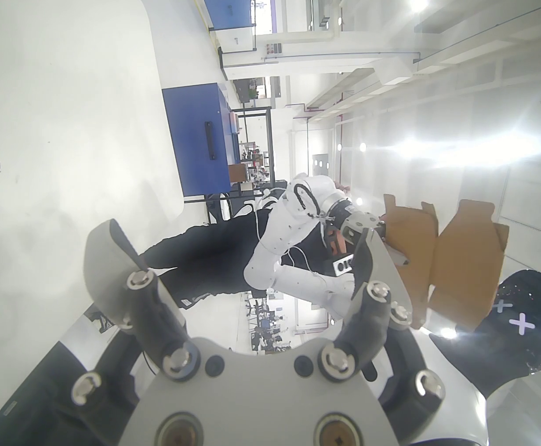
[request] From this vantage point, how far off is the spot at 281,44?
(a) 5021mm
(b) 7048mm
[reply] (a) 5021mm
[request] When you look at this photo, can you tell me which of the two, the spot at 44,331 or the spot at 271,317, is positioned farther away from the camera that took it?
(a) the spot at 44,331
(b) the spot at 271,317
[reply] (b) the spot at 271,317
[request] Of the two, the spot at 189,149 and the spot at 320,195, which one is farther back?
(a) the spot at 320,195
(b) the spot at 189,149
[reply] (b) the spot at 189,149
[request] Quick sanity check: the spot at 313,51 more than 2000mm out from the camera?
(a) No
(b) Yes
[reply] (b) Yes
